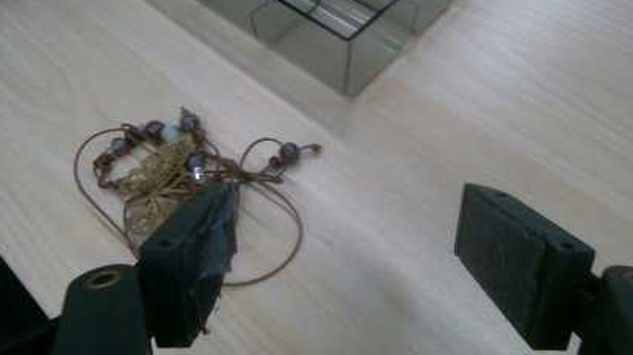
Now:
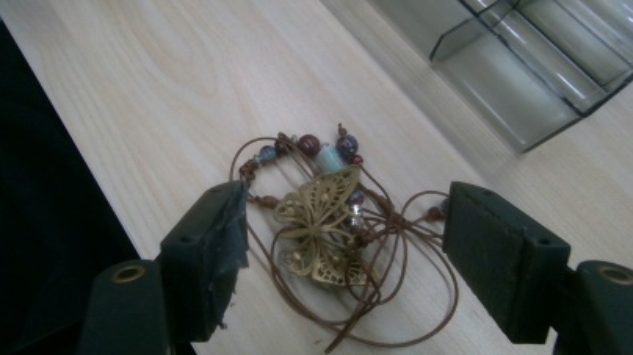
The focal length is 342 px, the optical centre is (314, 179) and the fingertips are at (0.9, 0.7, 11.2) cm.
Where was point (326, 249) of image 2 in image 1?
[167, 208]
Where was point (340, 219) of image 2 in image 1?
[178, 180]
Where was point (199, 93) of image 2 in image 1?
[59, 110]
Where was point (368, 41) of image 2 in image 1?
[211, 39]
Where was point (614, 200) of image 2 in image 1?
[441, 118]
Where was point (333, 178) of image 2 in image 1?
[170, 149]
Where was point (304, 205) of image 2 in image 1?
[148, 177]
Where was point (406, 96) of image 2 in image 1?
[246, 74]
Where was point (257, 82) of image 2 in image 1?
[112, 91]
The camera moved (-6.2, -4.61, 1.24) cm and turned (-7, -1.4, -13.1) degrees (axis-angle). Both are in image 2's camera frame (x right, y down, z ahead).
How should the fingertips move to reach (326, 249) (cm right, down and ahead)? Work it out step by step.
In image 1: (167, 208)
Lens distortion: small
Corrected for the turn = (167, 208) rotated by (7, 1.4, 13.1) degrees = (178, 134)
Parallax in x = 178 − 326 = -148 px
Pixels from centre = 178 − 314 = -136 px
Depth = (focal length × move right − pixels from centre × move ahead) / parallax = (342 × (-6.2) − (-136) × 1.24) / (-148) = (-2120.4 − (-168.64)) / (-148) = -1951.76 / (-148) = 13.2 cm
Right of the camera = (x − centre x) × depth / focal length = (326 − 314) × 13.2 / 342 = 0.5 cm
Down from the camera = (y − centre y) × depth / focal length = (249 − 179) × 13.2 / 342 = 2.7 cm
From the fingertips = (right, down, depth) − fingertips = (0.5, 2.7, 13.2) − (0.9, 0.7, 11.2) = (-0.4, 2.0, 2.0) cm
Between the fingers? no
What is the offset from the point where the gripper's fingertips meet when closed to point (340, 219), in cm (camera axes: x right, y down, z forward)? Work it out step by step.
In image 1: (178, 180)
Lens distortion: small
Corrected for the turn = (178, 180) rotated by (7, 1.4, 13.1) degrees = (194, 108)
Parallax in x = 194 − 340 = -146 px
Pixels from centre = 194 − 314 = -120 px
Depth = (focal length × move right − pixels from centre × move ahead) / parallax = (342 × (-6.2) − (-120) × 1.24) / (-146) = (-2120.4 − (-148.8)) / (-146) = -1971.6 / (-146) = 13.5 cm
Right of the camera = (x − centre x) × depth / focal length = (340 − 314) × 13.5 / 342 = 1.0 cm
Down from the camera = (y − centre y) × depth / focal length = (219 − 179) × 13.5 / 342 = 1.6 cm
From the fingertips = (right, down, depth) − fingertips = (1.0, 1.6, 13.5) − (0.9, 0.7, 11.2) = (0.1, 0.9, 2.3) cm
Between the fingers? no
